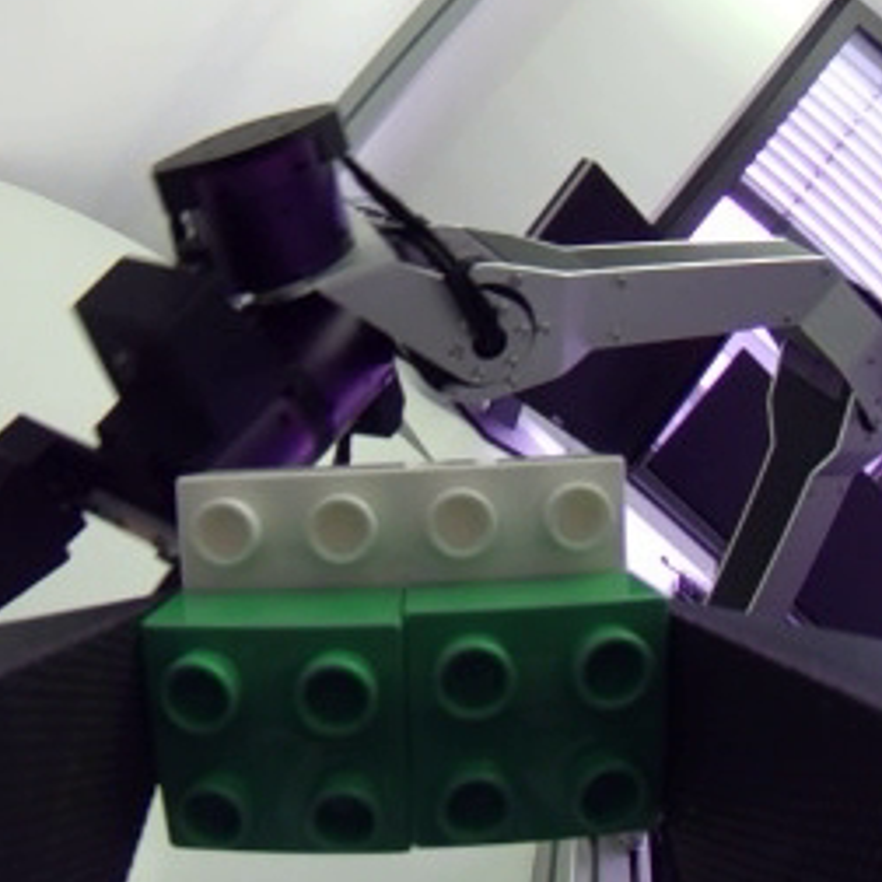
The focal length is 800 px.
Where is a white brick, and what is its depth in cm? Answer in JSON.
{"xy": [411, 516], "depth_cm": 11.5}
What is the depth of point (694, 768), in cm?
8.6
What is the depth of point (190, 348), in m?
0.22
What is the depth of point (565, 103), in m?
2.23
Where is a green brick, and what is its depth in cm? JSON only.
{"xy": [407, 722], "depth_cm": 9.7}
